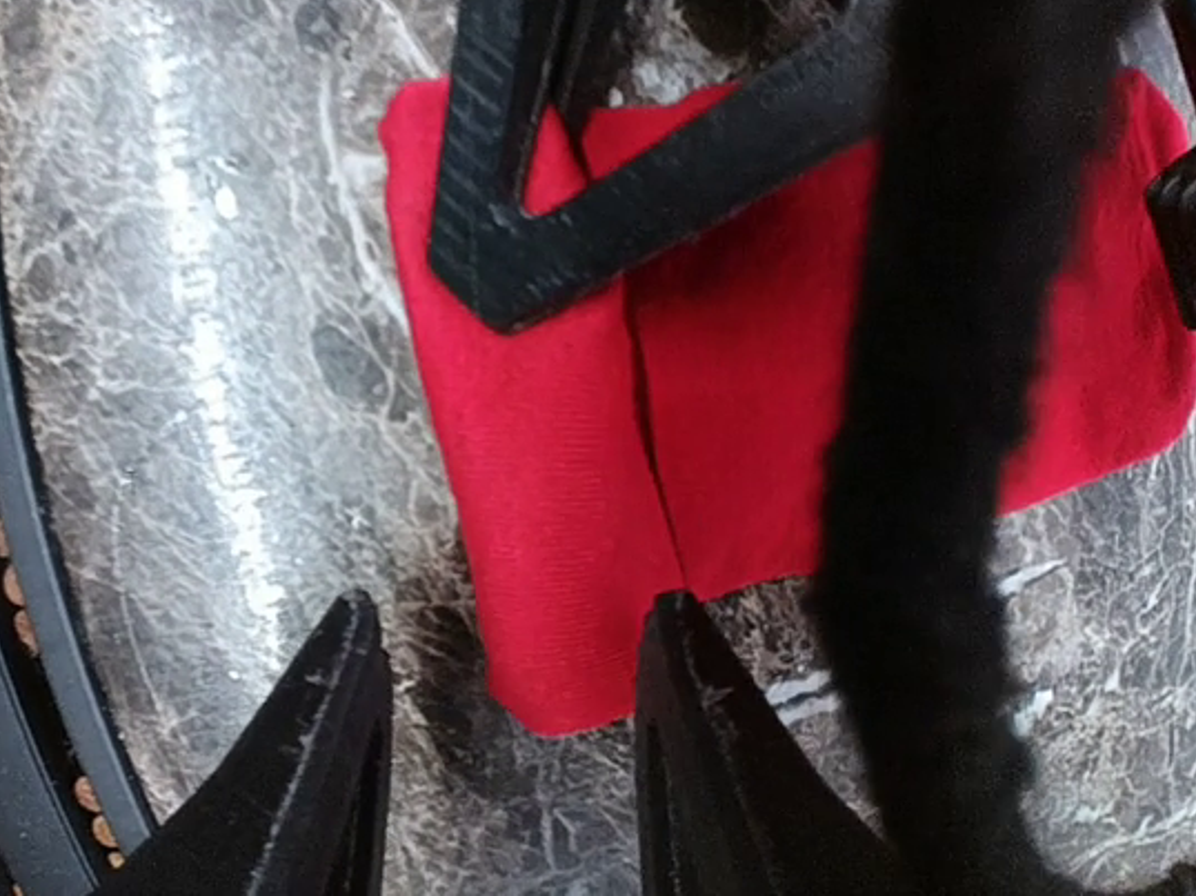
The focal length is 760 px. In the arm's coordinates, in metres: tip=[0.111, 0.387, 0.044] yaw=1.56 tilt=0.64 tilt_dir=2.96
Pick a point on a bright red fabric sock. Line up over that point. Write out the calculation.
Bright red fabric sock: at (734, 323)
Going straight down, the gripper lands at: (500, 593)
Error right in the image ≈ 0.038 m
Error up in the image ≈ 0.036 m
Image right, in the arm's axes = (cos(yaw), sin(yaw)) = (cos(1.56), sin(1.56)) = (0.011, 1.000)
Image up, in the arm's axes = (-sin(yaw), cos(yaw)) = (-1.000, 0.011)
Move = error right * image right + error up * image up = 0.038 * (0.011, 1.000) + 0.036 * (-1.000, 0.011) = (-0.036, 0.038) m
Target = tip + move = (0.111, 0.387) + (-0.036, 0.038) = (0.075, 0.425) m
Distance to move = sqrt((-0.036)^2 + 0.038^2) = 0.052 m
Lined up already (within 0.02 m)? 0.052 >= 0.02, so no
